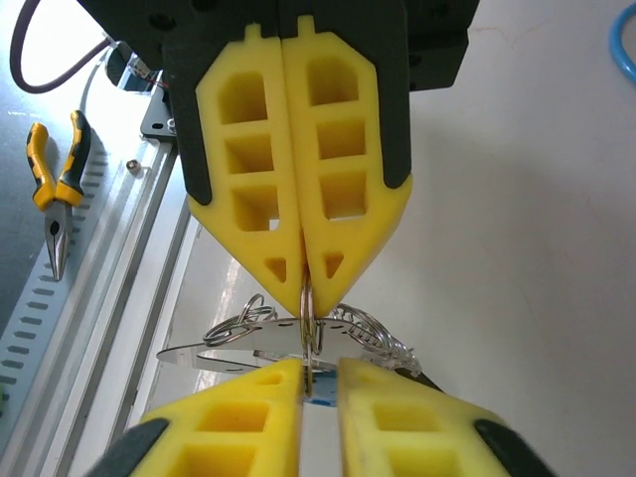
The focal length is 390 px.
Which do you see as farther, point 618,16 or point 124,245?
point 618,16

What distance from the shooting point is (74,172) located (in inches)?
12.85

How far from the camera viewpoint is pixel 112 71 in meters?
0.391

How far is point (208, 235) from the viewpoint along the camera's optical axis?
312 mm

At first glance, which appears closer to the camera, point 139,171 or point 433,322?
point 433,322

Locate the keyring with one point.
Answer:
[307,310]

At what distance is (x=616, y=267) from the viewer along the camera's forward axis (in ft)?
0.904

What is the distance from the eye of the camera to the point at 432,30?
0.373 feet

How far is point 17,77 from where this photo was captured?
11.74 inches

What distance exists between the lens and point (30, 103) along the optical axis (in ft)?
1.260

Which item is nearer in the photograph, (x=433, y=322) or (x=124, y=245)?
(x=433, y=322)

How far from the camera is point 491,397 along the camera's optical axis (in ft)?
0.821

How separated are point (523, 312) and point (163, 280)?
26.4 cm

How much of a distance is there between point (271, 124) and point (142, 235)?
26.7 centimetres

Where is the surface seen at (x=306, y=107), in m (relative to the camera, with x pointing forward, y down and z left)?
(0.085, -0.029, 0.002)

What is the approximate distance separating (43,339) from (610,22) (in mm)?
559

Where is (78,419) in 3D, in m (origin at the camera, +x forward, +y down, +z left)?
(0.266, 0.125, 0.164)

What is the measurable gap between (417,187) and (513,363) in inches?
5.70
